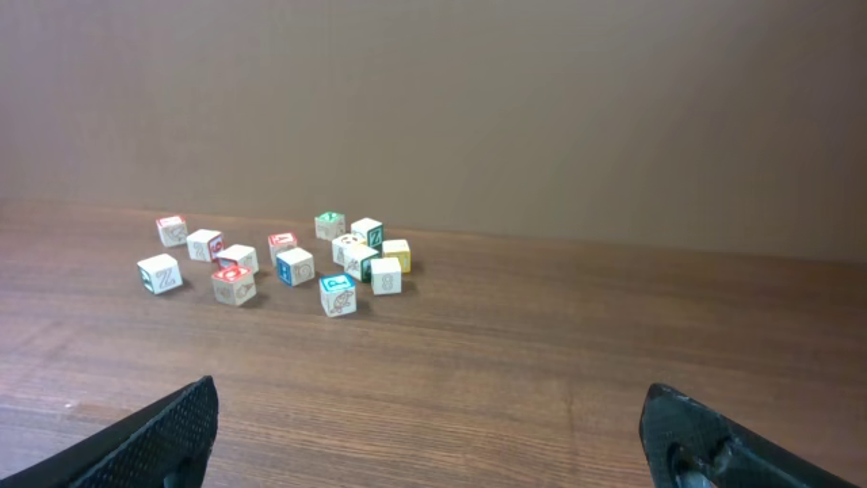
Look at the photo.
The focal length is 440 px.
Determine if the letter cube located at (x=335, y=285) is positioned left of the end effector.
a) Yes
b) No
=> a) Yes
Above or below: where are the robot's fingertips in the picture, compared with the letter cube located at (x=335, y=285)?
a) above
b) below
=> b) below
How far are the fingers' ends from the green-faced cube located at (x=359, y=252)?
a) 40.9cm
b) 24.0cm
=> a) 40.9cm
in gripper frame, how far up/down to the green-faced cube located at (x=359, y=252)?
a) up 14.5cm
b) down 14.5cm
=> b) down 14.5cm
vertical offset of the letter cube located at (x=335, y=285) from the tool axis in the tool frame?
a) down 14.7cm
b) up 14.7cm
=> a) down 14.7cm
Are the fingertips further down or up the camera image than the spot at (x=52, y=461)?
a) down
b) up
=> b) up
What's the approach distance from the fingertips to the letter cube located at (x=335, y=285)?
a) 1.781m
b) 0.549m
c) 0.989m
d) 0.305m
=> d) 0.305m
